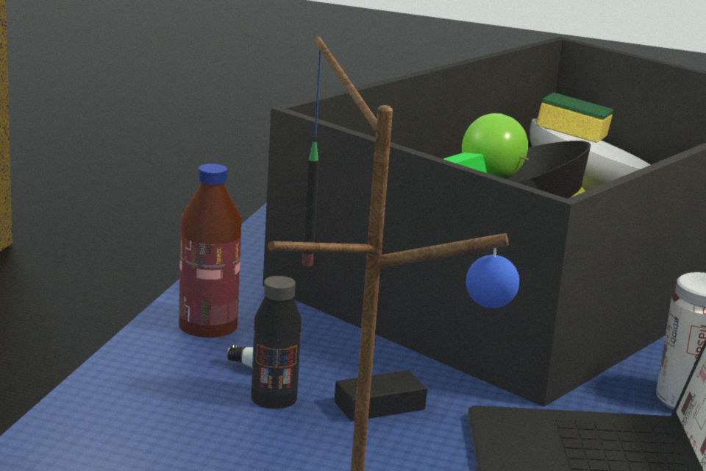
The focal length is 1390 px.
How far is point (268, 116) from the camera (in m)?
4.655
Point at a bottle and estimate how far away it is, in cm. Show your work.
Position in the image: (276, 346)
Edges: (273, 408), (280, 276)
Size in pixels = √((280 − 273)² + (408 − 276)²) = 132 px
Real size ≈ 13.3 cm
Distance = focal length × real size / size in pixels = 1390 × 13.3 / 132 = 140.1 cm
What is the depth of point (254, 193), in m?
3.949
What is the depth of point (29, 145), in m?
4.211
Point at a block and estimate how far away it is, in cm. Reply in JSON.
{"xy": [383, 394], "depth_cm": 136.0}
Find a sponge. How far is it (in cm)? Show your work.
Position in the image: (574, 117)
Edges: (540, 108), (608, 127)
Size in pixels = √((608 − 540)² + (127 − 108)²) = 71 px
Real size ≈ 9.2 cm
Distance = focal length × real size / size in pixels = 1390 × 9.2 / 71 = 180.1 cm
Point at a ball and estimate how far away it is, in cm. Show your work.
Position in the image: (492, 281)
Edges: (466, 281), (518, 281)
Size in pixels = 518 − 466 = 52 px
Real size ≈ 3.8 cm
Distance = focal length × real size / size in pixels = 1390 × 3.8 / 52 = 101.6 cm
